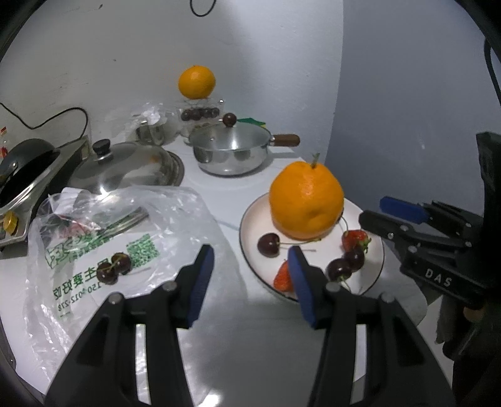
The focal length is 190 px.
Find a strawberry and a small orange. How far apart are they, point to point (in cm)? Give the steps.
Strawberry: pixel (352, 238), depth ≈ 21.3 cm
Small orange: pixel (307, 197), depth ≈ 19.5 cm
Offset in the image plane ≈ 8.5 cm
Depth offset = 21.3 - 19.5 = 1.8 cm
Distance = √(offset in the image plane² + depth offset²) = √(8.5² + 1.8²) = 8.7 cm
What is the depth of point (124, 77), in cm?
40.0
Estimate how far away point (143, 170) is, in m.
0.311
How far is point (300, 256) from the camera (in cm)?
10.5
